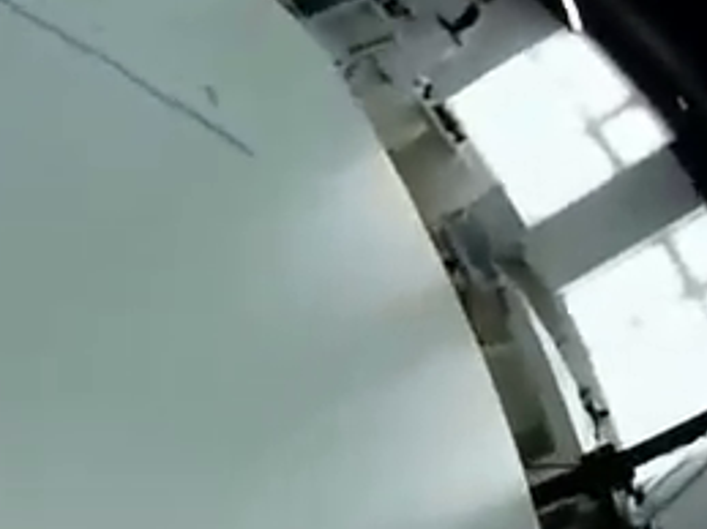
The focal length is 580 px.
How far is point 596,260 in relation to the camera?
466.7 centimetres

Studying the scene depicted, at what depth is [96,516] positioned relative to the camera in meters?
0.126

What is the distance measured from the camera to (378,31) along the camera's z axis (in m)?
2.798

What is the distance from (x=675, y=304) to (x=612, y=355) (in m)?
0.716

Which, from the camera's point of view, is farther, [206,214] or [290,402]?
[206,214]

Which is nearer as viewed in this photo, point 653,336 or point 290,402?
point 290,402

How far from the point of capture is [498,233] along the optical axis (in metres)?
4.642

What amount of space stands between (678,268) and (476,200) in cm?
185.8

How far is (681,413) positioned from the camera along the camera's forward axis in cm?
398.2

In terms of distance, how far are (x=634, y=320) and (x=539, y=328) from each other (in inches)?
106.15

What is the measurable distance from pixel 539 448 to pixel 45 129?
269.8cm

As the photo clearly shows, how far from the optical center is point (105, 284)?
17.7cm

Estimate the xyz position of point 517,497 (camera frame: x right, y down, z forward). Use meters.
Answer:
(0.181, 0.227, 0.550)

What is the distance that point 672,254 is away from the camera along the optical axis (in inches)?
173.47

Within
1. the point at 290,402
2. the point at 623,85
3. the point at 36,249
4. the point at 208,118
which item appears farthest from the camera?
the point at 623,85

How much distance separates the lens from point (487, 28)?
5653mm

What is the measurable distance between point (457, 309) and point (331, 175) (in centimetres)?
28.0

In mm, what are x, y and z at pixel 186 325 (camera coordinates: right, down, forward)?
(-61, 22, 204)

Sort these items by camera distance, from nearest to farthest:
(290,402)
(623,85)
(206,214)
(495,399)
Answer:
(290,402) < (206,214) < (495,399) < (623,85)

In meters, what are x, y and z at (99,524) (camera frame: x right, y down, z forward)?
(-0.062, 0.066, 0.125)

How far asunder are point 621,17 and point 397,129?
2.409 metres

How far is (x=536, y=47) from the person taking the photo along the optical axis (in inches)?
213.34

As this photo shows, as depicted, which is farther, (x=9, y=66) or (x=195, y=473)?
(x=9, y=66)
